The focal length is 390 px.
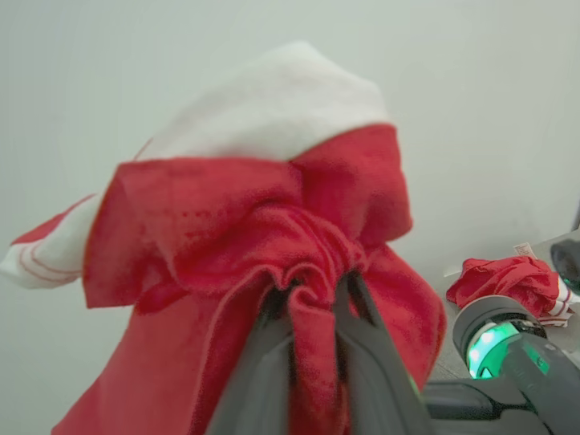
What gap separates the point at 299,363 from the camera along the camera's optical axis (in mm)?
76

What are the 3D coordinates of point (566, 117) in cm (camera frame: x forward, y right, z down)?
(125.1, 92.2, -33.5)

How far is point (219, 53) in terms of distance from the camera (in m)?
0.601

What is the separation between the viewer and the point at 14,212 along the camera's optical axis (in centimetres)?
51.6

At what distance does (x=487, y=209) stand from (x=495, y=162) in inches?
5.75

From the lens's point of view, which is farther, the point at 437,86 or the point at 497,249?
the point at 497,249

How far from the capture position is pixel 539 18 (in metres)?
1.002

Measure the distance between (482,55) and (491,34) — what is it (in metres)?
0.053

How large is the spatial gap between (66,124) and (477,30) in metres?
0.866

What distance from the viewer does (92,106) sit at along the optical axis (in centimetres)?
53.2

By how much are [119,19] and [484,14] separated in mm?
787

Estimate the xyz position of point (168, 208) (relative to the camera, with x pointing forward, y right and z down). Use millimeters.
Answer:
(87, -27, -2)

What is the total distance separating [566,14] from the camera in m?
1.062

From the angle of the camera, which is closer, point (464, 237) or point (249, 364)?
point (249, 364)

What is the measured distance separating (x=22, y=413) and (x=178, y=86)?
555mm

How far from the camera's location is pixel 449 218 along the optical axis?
1.055 m

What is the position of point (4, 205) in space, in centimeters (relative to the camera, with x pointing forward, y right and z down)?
(50.7, -36.6, -1.5)

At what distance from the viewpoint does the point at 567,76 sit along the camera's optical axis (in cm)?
117.1

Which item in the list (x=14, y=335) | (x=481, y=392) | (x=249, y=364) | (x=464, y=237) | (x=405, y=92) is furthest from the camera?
(x=464, y=237)

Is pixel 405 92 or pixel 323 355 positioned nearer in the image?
pixel 323 355

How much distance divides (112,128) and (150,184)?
1.714 ft

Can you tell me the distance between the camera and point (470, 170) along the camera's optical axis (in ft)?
3.416

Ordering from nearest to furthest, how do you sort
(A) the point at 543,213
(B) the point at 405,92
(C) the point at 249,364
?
(C) the point at 249,364 → (B) the point at 405,92 → (A) the point at 543,213
